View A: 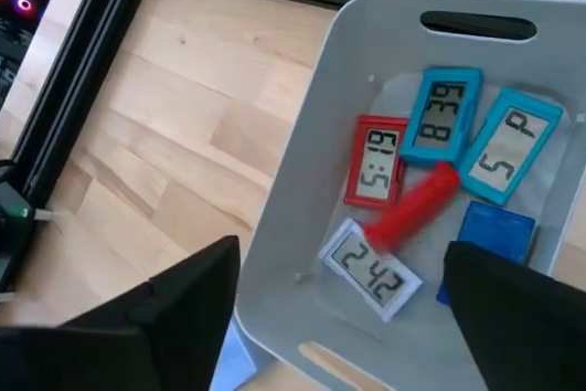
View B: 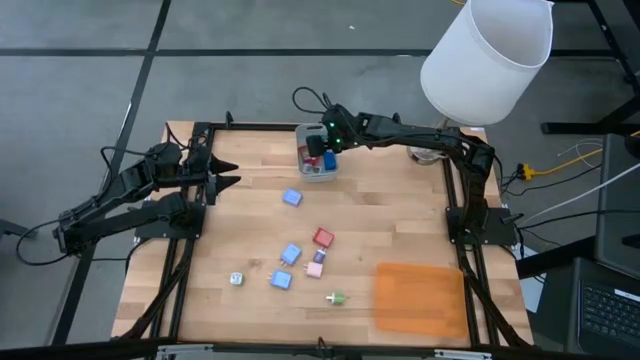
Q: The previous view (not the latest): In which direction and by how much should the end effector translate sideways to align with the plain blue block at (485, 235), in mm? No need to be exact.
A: right: 85 mm
